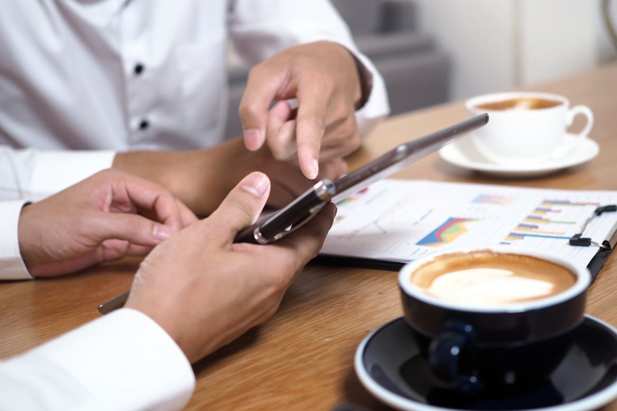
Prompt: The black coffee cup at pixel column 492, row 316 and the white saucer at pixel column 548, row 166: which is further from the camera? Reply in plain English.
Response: The white saucer, by depth.

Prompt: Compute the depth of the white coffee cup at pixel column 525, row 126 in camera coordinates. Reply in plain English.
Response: The depth is 35.4in.

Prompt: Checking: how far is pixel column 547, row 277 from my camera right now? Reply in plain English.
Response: About 22.1in from the camera.

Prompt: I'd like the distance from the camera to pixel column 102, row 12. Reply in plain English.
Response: Looks like 44.0in.

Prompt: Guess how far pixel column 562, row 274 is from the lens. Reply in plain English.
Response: Somewhere near 22.0in.

